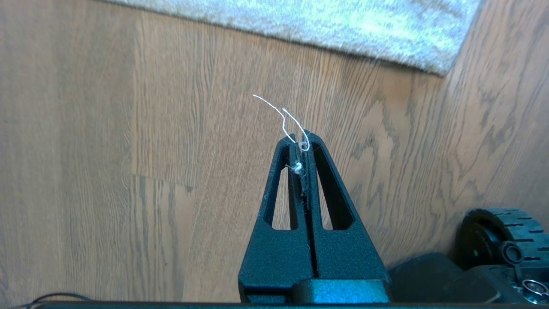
The spot at pixel <225, 56> appears at a camera distance of 43.5 cm.
The camera sees the spot at pixel <442, 233> at a depth of 52.3 cm.
The range from the camera to the spot at pixel <178, 221> is 54.1 cm.
Comparing the spot at pixel <469, 59> with the spot at pixel <27, 292>, the nearer to the camera is the spot at pixel <469, 59>.
Relative to the camera, the spot at pixel <463, 114> sits at a depth of 44.8 cm.
From where the picture was taken, the spot at pixel <510, 62> is about 41.9 cm away.
